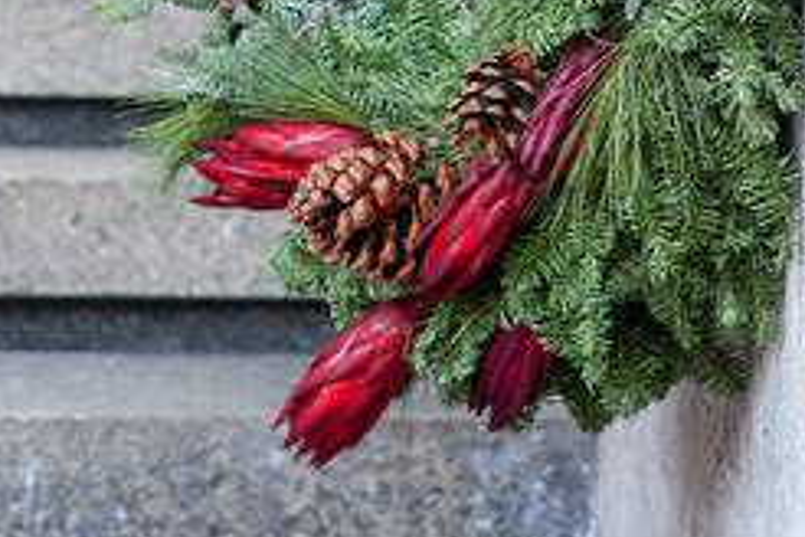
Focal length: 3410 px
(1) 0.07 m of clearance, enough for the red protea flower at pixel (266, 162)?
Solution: yes
